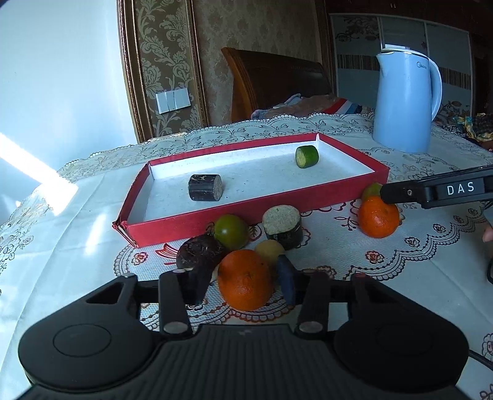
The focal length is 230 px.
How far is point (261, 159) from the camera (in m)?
0.394
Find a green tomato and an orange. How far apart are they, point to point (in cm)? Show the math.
Green tomato: at (230, 228), depth ≈ 19.8 cm
Orange: at (243, 275), depth ≈ 13.7 cm
Gap in the image plane ≈ 2.6 cm
Depth gap = 19.8 − 13.7 = 6.1 cm
Total distance = √(gap in the image plane² + depth gap²) = √(2.6² + 6.1²) = 6.6 cm
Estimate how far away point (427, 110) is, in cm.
35.6
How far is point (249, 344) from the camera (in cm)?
5.4
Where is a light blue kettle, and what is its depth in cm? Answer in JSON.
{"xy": [409, 86], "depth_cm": 34.0}
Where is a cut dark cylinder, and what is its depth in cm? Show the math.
Pixel: (206, 186)
Edge pixels: (205, 174), (205, 201)
Apparent size = 201 − 174 = 27 px
True size ≈ 3.3 cm
Distance from the camera = focal length × true size / apparent size = 230 × 3.3 / 27 = 28.1 cm
